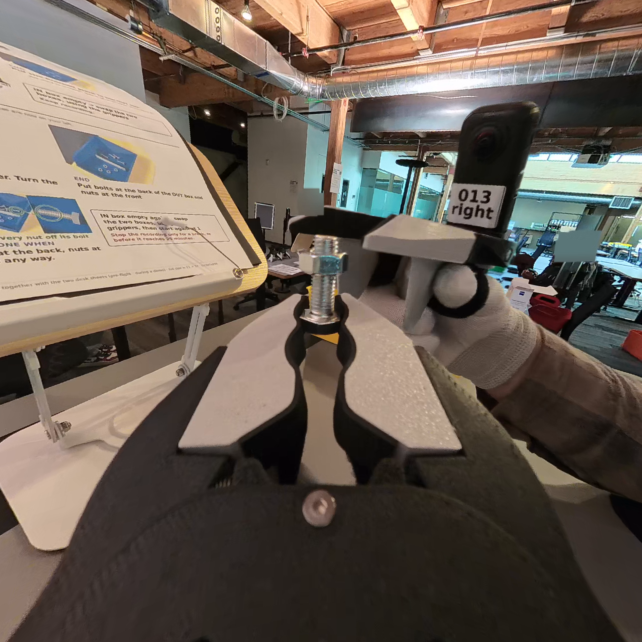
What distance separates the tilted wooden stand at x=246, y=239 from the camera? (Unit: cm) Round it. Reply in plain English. About 36 cm from the camera.
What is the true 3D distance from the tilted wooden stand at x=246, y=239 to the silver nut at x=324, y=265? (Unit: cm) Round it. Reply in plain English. That's roughly 29 cm.
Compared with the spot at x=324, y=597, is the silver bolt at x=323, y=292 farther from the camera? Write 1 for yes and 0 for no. 1
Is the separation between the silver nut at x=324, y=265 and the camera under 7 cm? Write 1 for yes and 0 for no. 0
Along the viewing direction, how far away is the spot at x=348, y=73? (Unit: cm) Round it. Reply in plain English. That's 353 cm.
